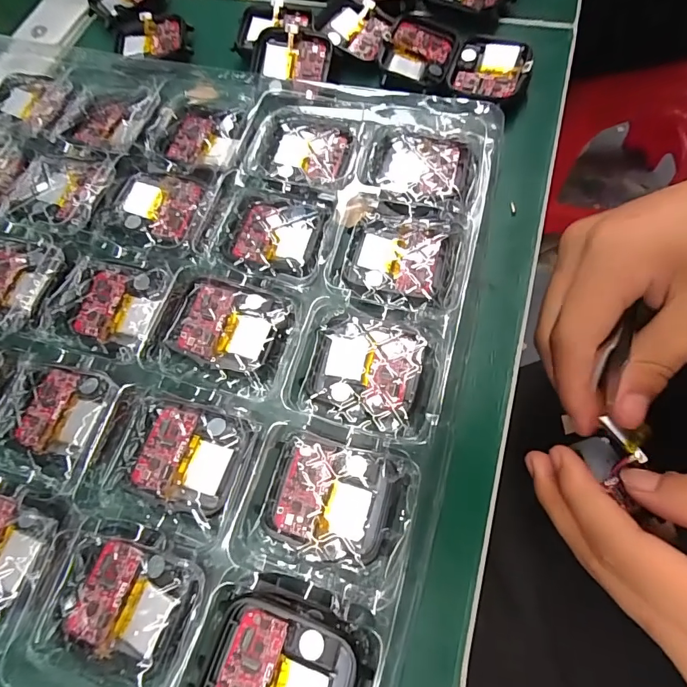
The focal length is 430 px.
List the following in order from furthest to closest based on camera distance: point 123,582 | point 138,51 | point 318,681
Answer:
1. point 138,51
2. point 123,582
3. point 318,681

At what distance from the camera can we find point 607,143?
1.079 metres

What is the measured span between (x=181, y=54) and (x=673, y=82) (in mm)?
754

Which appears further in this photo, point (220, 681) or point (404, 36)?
point (404, 36)

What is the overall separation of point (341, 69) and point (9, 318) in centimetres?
20.2

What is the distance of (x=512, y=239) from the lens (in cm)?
18.9

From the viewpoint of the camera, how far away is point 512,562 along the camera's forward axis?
0.707 ft

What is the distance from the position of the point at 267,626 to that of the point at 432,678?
0.181 feet

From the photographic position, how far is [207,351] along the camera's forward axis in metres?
0.172

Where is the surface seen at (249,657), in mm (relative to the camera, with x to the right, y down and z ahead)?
(-28, 92, 125)

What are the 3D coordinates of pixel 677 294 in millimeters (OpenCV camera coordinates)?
(133, -20, 169)

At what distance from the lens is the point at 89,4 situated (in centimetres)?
27.1

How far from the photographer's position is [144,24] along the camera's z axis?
10.06 inches

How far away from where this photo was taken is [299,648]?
0.123 metres

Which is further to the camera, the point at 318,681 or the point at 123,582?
the point at 123,582

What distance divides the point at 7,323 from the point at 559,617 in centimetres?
27.5

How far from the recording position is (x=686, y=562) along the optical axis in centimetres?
14.3

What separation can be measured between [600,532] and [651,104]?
31.56 inches

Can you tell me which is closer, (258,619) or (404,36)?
(258,619)

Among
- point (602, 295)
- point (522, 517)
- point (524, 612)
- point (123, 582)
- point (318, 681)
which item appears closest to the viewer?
point (318, 681)

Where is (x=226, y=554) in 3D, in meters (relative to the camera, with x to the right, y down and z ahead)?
(-0.038, 0.069, 0.139)

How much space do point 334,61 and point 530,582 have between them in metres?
0.285

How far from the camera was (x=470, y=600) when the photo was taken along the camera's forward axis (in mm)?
142
